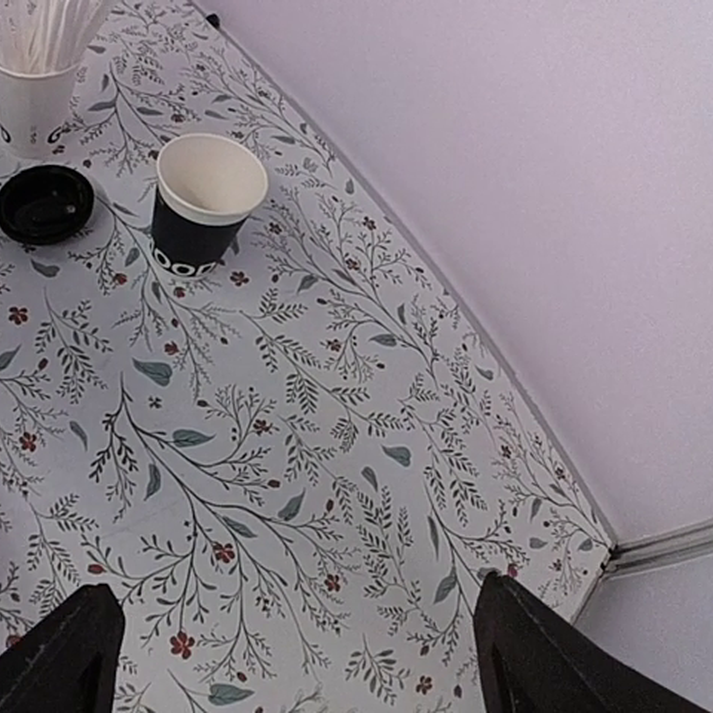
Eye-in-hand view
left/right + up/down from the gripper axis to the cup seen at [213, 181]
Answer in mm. Shift 63 millimeters to the left and 45 millimeters up.
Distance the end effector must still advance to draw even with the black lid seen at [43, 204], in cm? The black lid seen at [43, 204]: 37.1 centimeters.
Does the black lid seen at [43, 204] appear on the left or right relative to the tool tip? For the black lid seen at [43, 204], it's left.
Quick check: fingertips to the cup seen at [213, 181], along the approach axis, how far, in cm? I'd say 36.2 centimeters.
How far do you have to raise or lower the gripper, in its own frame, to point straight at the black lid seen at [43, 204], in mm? Go 35 millimeters up.
